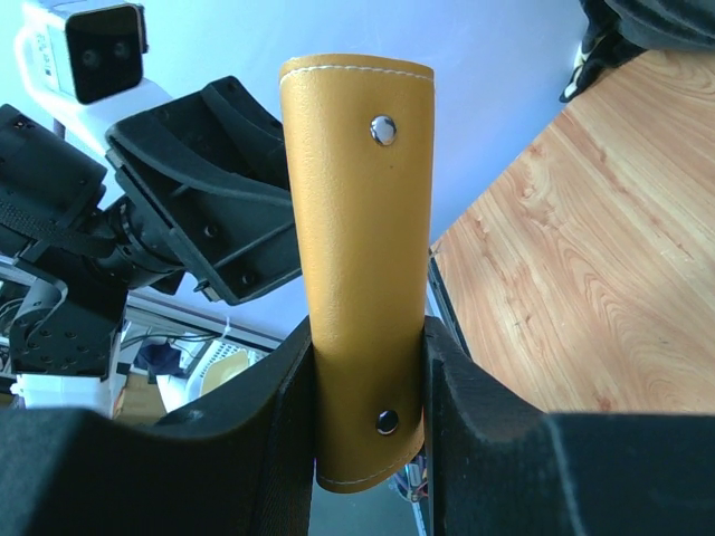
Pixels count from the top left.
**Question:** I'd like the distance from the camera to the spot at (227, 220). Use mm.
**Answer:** Roughly 234 millimetres.

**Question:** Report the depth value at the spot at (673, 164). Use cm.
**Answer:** Roughly 43.8 centimetres.

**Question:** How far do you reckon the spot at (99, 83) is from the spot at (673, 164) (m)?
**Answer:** Roughly 0.472 metres.

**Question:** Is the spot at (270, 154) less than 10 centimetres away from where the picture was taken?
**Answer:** No.

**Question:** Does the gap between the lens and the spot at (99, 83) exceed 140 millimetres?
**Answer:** Yes.

